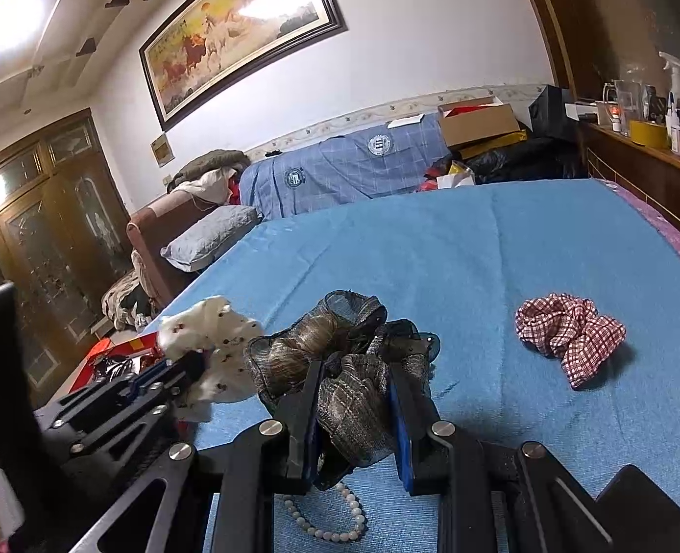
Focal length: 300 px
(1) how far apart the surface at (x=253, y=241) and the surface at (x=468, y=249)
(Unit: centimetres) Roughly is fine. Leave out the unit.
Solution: 49
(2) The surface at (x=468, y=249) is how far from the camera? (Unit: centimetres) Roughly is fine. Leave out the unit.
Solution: 37
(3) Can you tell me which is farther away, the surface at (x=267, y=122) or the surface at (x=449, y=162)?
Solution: surface at (x=267, y=122)
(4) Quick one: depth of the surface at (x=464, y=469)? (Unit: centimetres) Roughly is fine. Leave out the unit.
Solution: 6
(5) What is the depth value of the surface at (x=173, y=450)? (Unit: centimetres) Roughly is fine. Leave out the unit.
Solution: 6
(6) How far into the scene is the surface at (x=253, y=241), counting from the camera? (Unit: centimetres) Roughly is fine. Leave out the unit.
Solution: 69
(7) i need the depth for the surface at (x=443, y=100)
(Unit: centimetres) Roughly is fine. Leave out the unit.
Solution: 147
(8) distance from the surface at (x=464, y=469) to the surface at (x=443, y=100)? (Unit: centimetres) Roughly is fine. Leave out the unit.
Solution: 186
